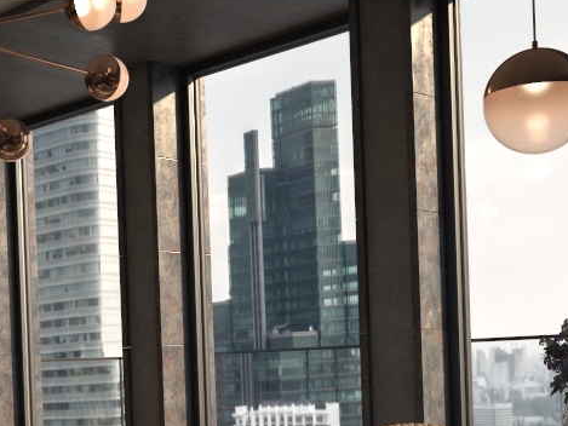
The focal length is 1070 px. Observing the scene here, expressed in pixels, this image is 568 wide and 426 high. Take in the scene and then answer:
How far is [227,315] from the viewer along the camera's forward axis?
6.77 metres

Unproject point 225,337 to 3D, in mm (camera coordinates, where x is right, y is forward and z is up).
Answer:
(-363, 6754, -779)

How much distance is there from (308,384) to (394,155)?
147cm

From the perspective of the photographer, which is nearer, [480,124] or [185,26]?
[480,124]

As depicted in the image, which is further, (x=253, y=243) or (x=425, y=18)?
(x=253, y=243)

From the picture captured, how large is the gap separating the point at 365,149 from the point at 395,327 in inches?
37.8

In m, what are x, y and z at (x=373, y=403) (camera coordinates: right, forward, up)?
(0.48, 5.66, -1.01)

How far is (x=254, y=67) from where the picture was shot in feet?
22.2

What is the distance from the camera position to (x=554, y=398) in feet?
17.4

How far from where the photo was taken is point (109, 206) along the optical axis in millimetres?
7581

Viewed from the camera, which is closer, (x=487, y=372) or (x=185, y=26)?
(x=487, y=372)

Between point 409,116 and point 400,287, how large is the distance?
862mm

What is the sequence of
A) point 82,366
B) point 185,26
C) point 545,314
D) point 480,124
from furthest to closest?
1. point 82,366
2. point 185,26
3. point 480,124
4. point 545,314

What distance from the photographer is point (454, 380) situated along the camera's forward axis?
5630 millimetres

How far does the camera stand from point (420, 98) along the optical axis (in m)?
5.70

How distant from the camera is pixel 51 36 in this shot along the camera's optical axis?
20.8ft

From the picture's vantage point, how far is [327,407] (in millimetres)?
6191

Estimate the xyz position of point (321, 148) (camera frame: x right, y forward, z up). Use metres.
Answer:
(0.21, 6.39, 0.36)

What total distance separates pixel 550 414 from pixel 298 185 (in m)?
2.03

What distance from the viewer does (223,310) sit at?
22.3 feet

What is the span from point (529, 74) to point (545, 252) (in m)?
3.04

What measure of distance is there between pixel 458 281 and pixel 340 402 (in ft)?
3.35

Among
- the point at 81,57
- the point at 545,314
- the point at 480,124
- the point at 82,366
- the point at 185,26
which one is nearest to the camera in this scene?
the point at 545,314
